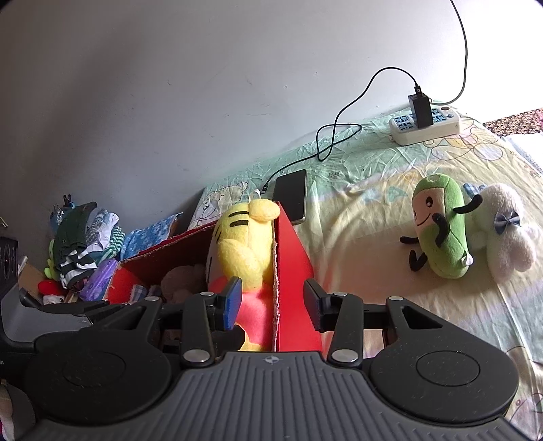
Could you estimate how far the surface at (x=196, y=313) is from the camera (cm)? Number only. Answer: 7.8
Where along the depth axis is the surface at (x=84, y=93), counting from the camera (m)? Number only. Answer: 0.562
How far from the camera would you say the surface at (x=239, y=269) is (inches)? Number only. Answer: 7.8
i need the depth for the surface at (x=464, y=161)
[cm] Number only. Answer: 36.6
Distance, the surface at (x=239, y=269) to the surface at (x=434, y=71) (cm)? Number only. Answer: 74.3
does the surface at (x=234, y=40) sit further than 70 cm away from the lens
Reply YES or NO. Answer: NO
